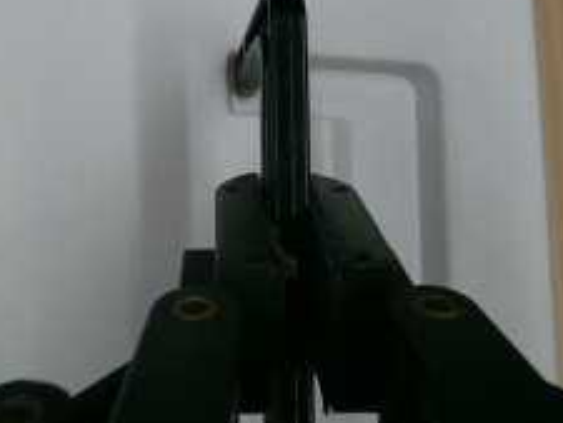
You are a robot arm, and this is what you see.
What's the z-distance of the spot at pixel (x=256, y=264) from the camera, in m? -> Roughly 0.078 m.
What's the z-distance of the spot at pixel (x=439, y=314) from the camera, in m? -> Roughly 0.073 m.
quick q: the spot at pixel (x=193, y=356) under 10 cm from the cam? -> Yes.
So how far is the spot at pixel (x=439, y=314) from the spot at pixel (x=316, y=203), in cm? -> Roughly 3.0 cm.
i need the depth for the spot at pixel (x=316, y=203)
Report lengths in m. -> Roughly 0.095 m.
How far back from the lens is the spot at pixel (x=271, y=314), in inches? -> Roughly 3.0 in.
